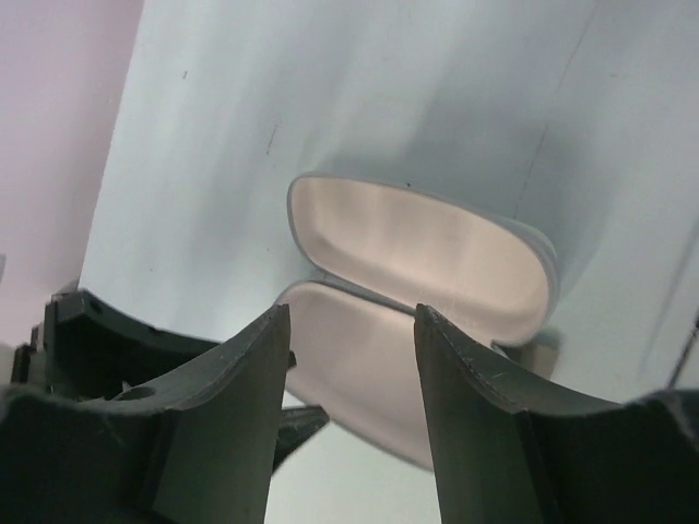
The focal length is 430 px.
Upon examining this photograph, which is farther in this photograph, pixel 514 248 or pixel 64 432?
pixel 514 248

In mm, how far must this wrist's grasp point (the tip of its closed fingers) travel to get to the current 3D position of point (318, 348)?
171

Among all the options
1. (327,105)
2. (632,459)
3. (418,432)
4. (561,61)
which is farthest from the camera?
(327,105)

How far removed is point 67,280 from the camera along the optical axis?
1.971ft

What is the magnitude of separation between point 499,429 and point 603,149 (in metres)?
0.21

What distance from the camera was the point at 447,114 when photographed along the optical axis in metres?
0.26

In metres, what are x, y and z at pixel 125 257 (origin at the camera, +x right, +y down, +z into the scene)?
(-0.265, -0.009, 0.490)

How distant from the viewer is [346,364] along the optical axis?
11.92 inches

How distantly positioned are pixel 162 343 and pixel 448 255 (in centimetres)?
17.0

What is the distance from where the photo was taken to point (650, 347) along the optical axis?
8.28 inches

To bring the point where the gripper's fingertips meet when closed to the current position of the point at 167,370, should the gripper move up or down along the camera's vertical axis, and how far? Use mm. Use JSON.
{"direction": "down", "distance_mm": 36}

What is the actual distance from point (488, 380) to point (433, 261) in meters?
0.20

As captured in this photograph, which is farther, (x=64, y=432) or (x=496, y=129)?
(x=496, y=129)

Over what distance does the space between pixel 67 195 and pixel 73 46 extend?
0.590 feet

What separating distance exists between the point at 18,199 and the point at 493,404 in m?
0.61

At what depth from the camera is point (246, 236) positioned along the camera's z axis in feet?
1.22

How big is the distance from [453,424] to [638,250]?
0.17 metres

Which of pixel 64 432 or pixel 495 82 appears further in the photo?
pixel 495 82

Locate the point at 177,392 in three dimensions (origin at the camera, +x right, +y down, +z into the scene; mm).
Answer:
(-31, 22, 74)

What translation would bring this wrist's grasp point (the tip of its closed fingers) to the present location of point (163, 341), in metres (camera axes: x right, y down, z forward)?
(-0.095, 0.021, 0.064)

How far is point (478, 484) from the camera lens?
7.3 centimetres

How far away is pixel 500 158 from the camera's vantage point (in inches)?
9.71

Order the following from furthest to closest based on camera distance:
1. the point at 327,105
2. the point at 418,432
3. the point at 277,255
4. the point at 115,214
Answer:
the point at 115,214, the point at 277,255, the point at 327,105, the point at 418,432

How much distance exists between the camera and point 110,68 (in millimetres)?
497

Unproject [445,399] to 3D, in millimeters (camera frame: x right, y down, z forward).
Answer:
(21, 31, 100)

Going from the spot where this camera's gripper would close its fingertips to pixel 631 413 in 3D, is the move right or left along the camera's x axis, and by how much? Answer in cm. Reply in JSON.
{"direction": "right", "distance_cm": 2.6}

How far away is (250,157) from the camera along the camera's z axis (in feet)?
1.19
